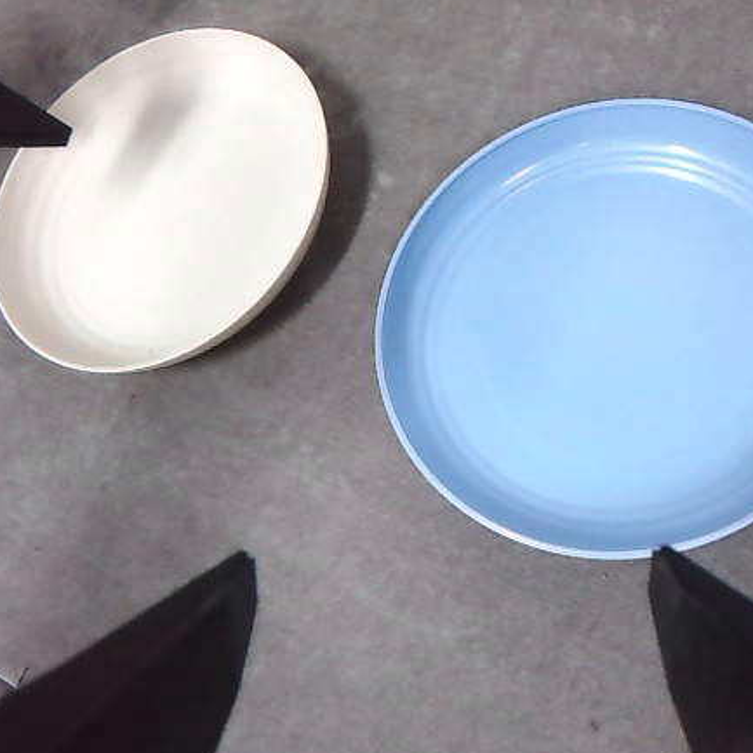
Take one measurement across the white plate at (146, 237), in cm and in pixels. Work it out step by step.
Physical size ~ 19.6 cm
Edges: (52, 359), (273, 45)
Size in the image = sqrt((273 - 52)**2 + (359 - 45)**2) = 384 px
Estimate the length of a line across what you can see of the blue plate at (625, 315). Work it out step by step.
Physical size ~ 19.9 cm
Edges: (626, 101), (626, 557)
Size in the image = 557 - 101 = 456 px
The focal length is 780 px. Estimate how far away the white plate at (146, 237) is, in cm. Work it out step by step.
Depth = focal length * physical size / size in the image = 780 * 19.6 / 384 = 39.8 cm
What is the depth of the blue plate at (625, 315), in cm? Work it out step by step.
Depth = focal length * physical size / size in the image = 780 * 19.9 / 456 = 34.0 cm
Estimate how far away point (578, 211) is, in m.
0.358
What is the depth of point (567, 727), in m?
0.301
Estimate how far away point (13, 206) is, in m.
0.426
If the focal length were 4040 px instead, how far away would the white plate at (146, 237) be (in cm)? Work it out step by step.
Depth = focal length * physical size / size in the image = 4040 * 19.6 / 384 = 206.2 cm
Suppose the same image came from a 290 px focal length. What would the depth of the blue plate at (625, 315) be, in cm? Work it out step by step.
Depth = focal length * physical size / size in the image = 290 * 19.9 / 456 = 12.7 cm
